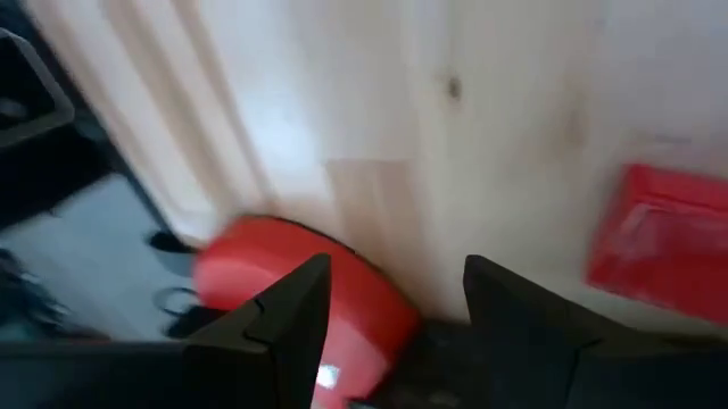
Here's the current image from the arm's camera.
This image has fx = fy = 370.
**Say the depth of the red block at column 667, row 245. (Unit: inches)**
3.7

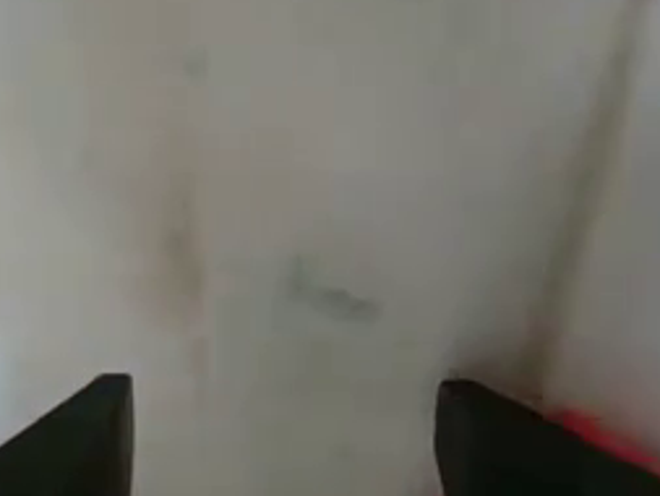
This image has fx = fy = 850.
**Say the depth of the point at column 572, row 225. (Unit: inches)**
3.8

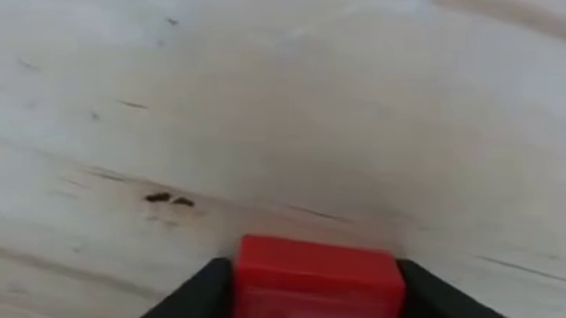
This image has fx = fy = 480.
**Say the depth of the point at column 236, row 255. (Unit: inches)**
3.6

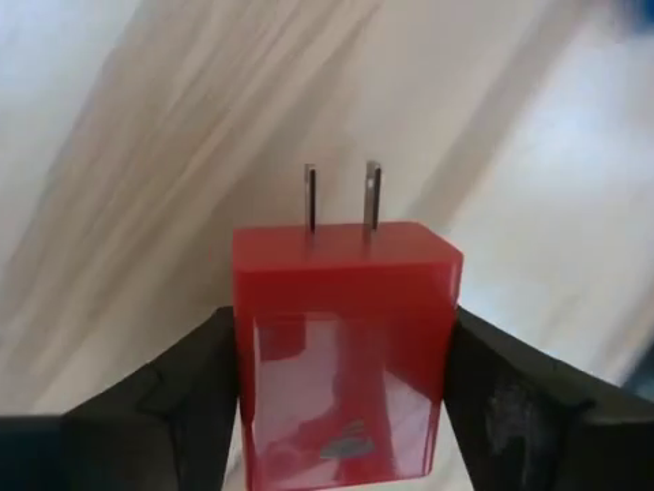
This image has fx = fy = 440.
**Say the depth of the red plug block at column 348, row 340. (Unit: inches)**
3.4

